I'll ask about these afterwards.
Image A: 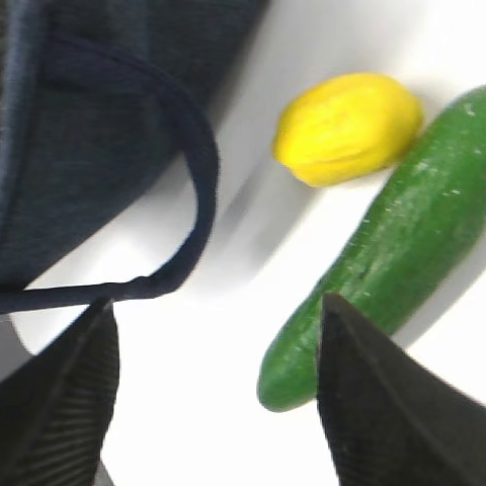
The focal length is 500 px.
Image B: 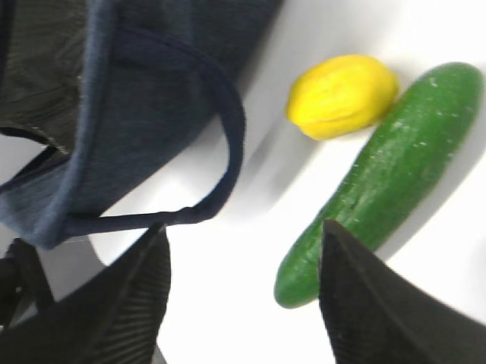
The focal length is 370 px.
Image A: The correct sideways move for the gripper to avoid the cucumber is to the left.
